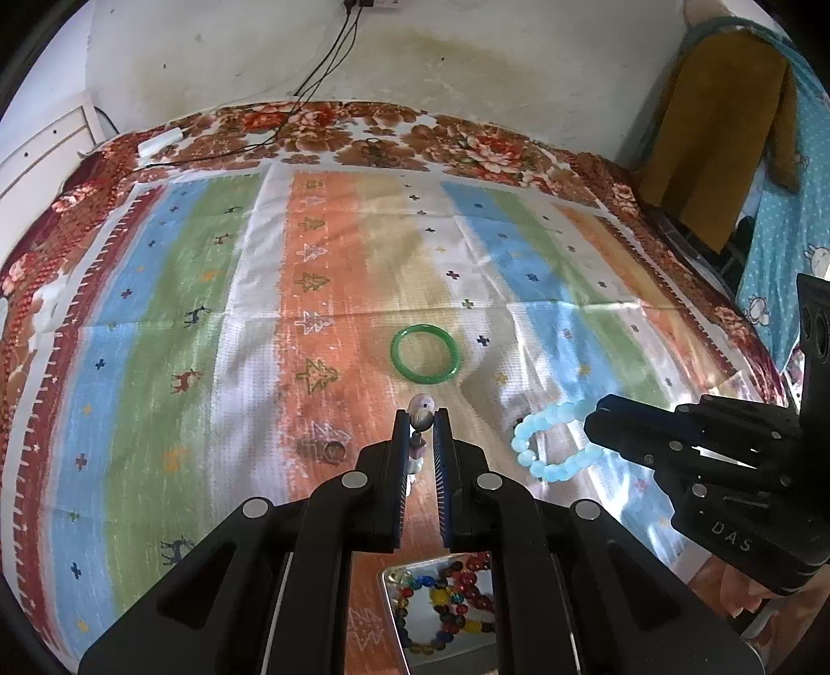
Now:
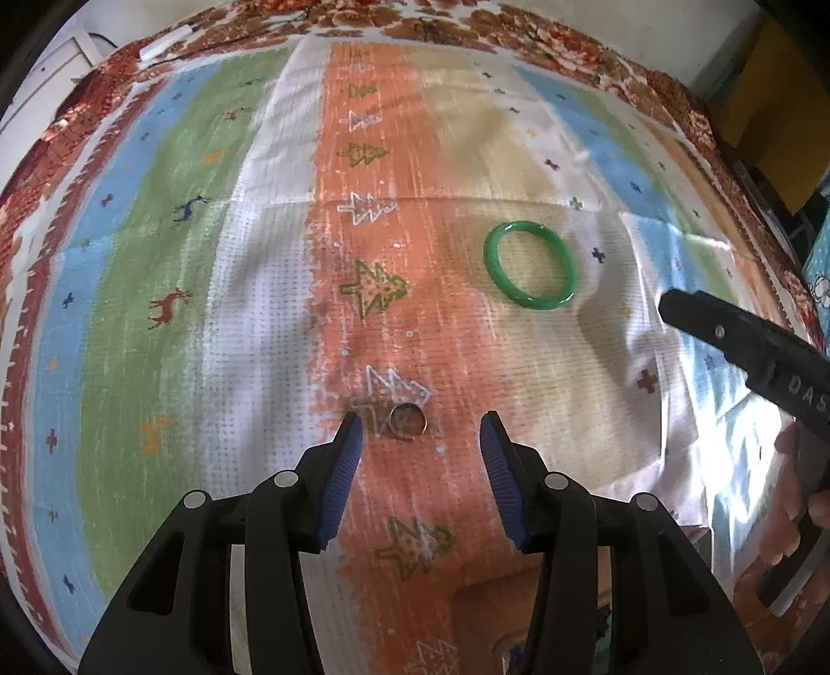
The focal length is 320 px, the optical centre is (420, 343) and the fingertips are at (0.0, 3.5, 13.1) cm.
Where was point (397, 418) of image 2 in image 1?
[330, 451]
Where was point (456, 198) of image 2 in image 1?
[373, 312]
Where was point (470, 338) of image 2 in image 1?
[377, 405]
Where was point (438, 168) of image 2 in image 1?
[363, 290]
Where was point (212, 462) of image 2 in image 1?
[215, 475]
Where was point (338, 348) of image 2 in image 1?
[294, 411]
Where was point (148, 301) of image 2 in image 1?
[170, 375]
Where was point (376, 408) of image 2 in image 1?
[317, 446]
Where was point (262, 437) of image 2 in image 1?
[248, 460]
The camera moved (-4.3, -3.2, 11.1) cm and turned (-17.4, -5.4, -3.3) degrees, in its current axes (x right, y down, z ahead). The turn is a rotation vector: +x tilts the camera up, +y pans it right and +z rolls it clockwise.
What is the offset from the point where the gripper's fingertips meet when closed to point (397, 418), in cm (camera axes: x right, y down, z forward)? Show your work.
Match in image 1: (330, 451)
Lens distortion: too large to triangulate
Estimated depth ≈ 16.7 cm
Right of the camera = (x - centre x) * depth / focal length = (397 - 420) * 16.7 / 320 = -1.2 cm
Down from the camera = (y - centre y) * depth / focal length = (418 - 343) * 16.7 / 320 = 3.9 cm
From the fingertips = (right, down, depth) - fingertips = (-1.2, 3.9, 16.7) - (0.0, 3.5, 13.1) = (-1.2, 0.4, 3.6) cm
Between the fingers? no
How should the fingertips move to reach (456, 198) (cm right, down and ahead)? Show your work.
Match in image 1: (373, 312)
Lens distortion: too large to triangulate
Estimated depth ≈ 23.2 cm
Right of the camera ≈ 2.8 cm
Down from the camera ≈ -11.4 cm
From the fingertips = (right, down, depth) - fingertips = (2.8, -11.4, 23.2) - (0.0, 3.5, 13.1) = (2.8, -14.9, 10.1) cm
Between the fingers? no
